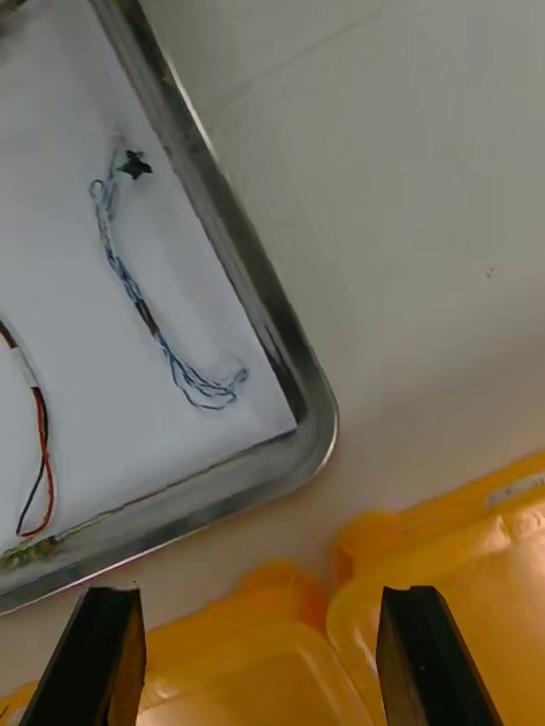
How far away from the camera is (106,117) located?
263 mm

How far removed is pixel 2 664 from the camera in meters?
0.332

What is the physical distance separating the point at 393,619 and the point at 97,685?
5.0 centimetres

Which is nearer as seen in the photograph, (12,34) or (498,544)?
(498,544)

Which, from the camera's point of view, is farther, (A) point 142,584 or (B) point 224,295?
(A) point 142,584

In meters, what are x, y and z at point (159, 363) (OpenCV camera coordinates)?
(-0.062, 0.000, 0.287)

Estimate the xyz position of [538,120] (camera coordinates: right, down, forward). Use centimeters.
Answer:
(13.2, -12.1, 25.9)

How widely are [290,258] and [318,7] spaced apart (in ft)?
0.403

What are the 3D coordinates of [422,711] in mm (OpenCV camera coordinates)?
(21, 50, 77)

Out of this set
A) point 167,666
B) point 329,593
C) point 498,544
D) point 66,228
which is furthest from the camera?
point 329,593

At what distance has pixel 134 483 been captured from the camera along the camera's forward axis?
0.300 metres

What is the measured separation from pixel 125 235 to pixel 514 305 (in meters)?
0.207

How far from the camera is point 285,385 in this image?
0.282m

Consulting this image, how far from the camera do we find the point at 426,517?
0.943 feet

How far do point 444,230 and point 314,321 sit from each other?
3.21 inches

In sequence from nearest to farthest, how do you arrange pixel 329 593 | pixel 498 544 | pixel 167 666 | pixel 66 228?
pixel 498 544 < pixel 167 666 < pixel 66 228 < pixel 329 593

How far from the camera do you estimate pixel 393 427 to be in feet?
0.959

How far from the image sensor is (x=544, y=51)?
0.829 feet

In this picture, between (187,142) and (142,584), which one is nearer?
(187,142)

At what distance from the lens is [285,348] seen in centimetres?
25.8

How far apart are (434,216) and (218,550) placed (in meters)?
0.220

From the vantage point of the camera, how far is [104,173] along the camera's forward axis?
269 millimetres

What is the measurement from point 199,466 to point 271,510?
49 mm
